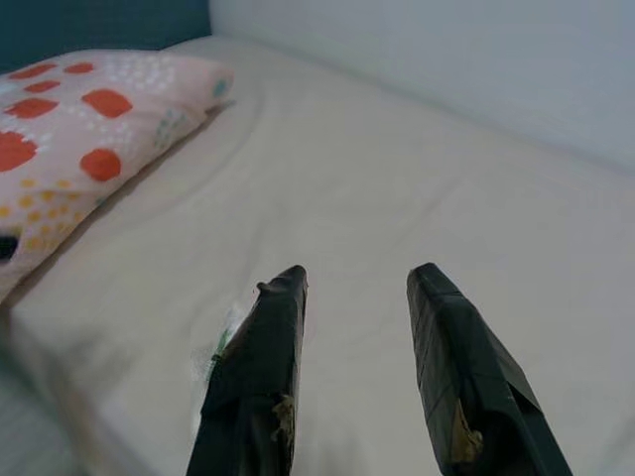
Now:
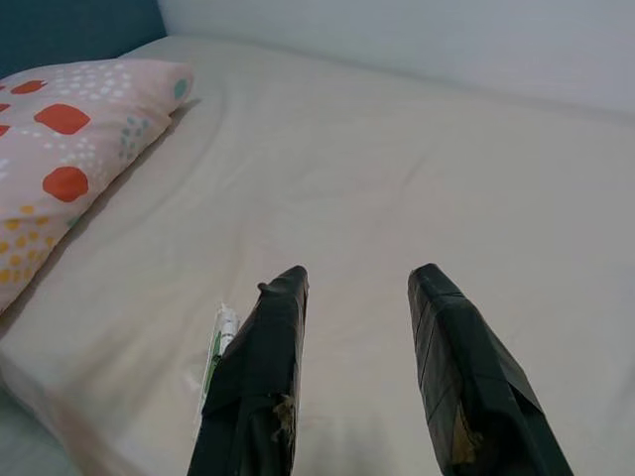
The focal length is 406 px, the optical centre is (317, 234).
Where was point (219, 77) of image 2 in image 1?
[257, 82]
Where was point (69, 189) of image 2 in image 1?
[103, 170]
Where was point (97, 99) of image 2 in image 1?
[141, 89]
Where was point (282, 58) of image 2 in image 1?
[320, 72]
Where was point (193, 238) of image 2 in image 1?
[213, 234]
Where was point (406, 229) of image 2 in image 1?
[418, 256]
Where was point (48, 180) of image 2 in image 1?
[85, 159]
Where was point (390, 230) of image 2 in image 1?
[403, 255]
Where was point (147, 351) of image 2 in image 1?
[154, 336]
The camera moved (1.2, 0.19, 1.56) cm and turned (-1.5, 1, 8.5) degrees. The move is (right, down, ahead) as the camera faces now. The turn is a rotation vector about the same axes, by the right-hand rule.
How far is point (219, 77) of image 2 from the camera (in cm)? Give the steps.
Same point in image 1: (257, 82)
Lens distortion: small
With the camera's turn undone = (257, 82) rotated by (1.5, -1, -8.5) degrees = (226, 81)
Parallax in x = 226 - 219 = 7 px, too small to triangulate
Estimated depth ≈ 88.2 cm
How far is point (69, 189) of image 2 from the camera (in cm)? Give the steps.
Same point in image 1: (103, 170)
Lens distortion: small
With the camera's turn undone = (103, 170) rotated by (1.5, -1, -8.5) degrees = (85, 192)
Parallax in x = 85 - 69 = 16 px
Pixels from centre = 85 - 317 = -232 px
Depth = (focal length · move right - pixels from centre · move ahead) / parallax = (406 · 1.2 - (-232) · 1.56) / 16 = (487.2 - (-361.92)) / 16 = 849.12 / 16 = 53.1 cm
